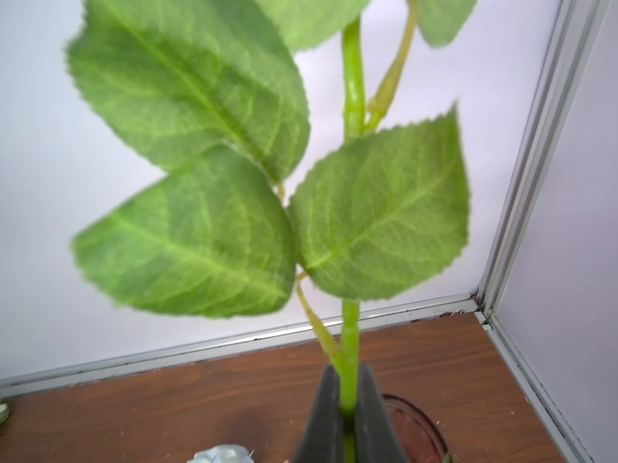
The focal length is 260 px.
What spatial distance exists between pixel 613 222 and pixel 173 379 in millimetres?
718

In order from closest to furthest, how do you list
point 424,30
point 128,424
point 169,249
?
point 169,249, point 424,30, point 128,424

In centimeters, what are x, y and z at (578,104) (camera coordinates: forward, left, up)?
(26.9, -31.1, 13.8)

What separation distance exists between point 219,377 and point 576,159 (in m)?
0.644

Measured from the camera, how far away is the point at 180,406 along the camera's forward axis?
0.490m

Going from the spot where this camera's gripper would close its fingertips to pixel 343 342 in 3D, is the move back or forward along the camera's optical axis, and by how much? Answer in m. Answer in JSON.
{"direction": "back", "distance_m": 0.018}

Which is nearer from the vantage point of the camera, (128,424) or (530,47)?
(530,47)

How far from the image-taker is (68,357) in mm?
543

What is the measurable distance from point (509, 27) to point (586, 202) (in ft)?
0.691

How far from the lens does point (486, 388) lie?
1.317 feet

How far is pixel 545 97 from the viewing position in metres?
0.294

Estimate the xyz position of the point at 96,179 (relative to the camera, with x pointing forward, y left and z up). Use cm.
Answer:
(34.8, 25.9, 6.0)

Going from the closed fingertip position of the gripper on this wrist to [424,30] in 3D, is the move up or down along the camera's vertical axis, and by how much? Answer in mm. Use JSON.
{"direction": "up", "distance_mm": 104}

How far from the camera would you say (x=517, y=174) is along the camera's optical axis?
0.355 m

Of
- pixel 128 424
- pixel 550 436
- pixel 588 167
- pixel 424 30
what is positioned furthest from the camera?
pixel 128 424

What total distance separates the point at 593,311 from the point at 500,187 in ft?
0.623

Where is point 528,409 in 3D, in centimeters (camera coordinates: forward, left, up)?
(36.7, -33.9, -25.7)

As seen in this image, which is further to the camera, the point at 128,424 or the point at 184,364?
the point at 184,364

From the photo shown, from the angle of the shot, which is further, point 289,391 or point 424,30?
point 289,391

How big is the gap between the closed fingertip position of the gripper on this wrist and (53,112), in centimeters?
39.0

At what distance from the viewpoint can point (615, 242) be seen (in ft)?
0.831

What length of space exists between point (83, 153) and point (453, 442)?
1.976 feet

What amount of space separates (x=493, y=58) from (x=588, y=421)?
457mm

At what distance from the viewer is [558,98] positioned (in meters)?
0.282

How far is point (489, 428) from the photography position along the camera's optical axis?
14.22 inches

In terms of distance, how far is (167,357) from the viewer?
549 millimetres

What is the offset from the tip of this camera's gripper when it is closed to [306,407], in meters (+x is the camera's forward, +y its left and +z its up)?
(0.347, 0.013, -0.227)
